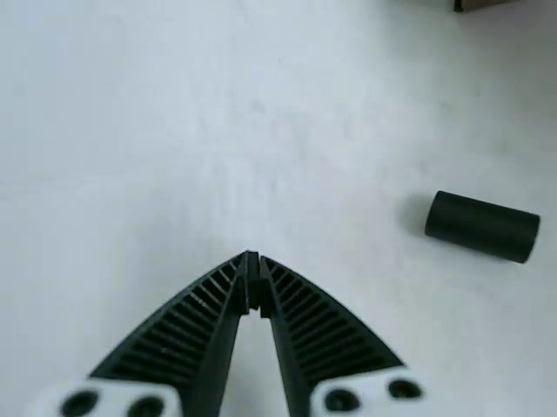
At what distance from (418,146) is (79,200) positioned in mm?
181

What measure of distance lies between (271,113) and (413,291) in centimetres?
10.7

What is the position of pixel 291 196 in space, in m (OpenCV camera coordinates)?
(0.006, -0.005, 0.177)

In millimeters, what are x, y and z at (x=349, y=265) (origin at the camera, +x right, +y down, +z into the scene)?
(29, 23, 159)

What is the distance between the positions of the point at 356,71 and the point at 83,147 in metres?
0.16

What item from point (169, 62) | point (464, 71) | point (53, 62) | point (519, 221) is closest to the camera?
point (519, 221)

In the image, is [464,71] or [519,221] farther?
[464,71]

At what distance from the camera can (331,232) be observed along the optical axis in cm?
16.6

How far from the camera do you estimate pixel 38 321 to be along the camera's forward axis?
7.99 inches

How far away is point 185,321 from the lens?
9.7cm

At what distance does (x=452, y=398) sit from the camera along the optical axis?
0.13 meters

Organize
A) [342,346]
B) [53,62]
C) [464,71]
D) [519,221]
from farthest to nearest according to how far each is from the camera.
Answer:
[53,62], [464,71], [519,221], [342,346]

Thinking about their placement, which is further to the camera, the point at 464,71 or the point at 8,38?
the point at 8,38

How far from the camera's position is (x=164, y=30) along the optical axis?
0.790 feet

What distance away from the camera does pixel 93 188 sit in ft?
0.73

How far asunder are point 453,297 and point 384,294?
0.02 metres

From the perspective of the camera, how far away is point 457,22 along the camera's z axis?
179 mm

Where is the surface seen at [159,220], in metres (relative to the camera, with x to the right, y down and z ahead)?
(-0.060, 0.006, 0.199)

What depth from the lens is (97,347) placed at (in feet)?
0.61

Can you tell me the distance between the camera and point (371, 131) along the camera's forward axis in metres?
0.17

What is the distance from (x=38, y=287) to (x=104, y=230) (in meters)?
0.05

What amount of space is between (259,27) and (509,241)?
16.4 centimetres

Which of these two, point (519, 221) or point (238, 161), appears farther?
point (238, 161)
